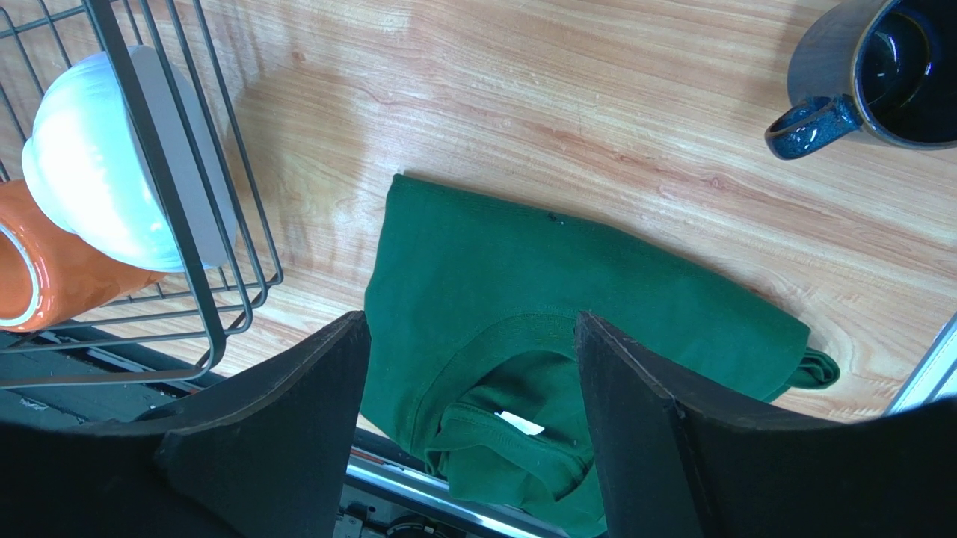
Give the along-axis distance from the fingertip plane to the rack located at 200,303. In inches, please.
2 in

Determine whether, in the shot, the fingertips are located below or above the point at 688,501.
above

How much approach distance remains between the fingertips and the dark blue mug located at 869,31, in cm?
9 cm

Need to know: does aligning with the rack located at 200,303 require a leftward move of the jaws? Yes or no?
yes

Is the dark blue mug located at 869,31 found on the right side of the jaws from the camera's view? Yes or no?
yes

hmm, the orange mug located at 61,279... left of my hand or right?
left

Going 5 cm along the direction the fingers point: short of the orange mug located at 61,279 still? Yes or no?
yes

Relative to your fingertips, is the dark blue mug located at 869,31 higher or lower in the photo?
higher

